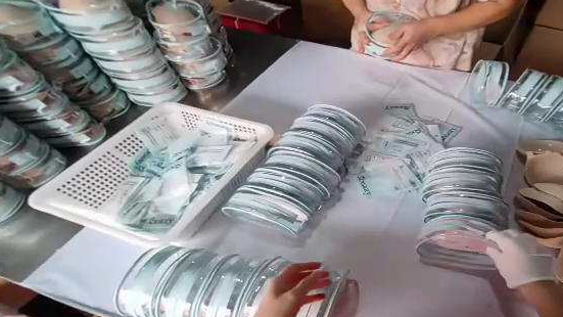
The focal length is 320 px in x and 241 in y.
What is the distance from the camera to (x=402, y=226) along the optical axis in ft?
2.071

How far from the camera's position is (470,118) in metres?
0.856

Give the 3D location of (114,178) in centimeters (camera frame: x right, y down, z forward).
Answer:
(-36.2, 6.9, 83.9)

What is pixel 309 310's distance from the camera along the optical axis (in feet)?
1.449

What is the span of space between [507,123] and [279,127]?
64.6cm

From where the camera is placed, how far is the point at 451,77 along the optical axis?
3.291 feet

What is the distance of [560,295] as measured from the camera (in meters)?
0.316

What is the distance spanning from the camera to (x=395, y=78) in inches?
40.36

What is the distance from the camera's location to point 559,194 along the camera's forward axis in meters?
0.565

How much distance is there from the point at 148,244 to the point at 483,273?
2.072 feet

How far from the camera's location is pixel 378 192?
71.1 cm

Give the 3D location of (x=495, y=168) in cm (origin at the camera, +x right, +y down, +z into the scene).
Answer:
(44.6, 2.0, 60.6)

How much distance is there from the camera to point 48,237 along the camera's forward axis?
33.40 inches

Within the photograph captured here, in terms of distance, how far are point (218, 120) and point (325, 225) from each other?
1.368 feet

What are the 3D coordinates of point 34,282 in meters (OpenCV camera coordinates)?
(-0.474, 0.331, 0.720)

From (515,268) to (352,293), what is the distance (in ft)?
0.985
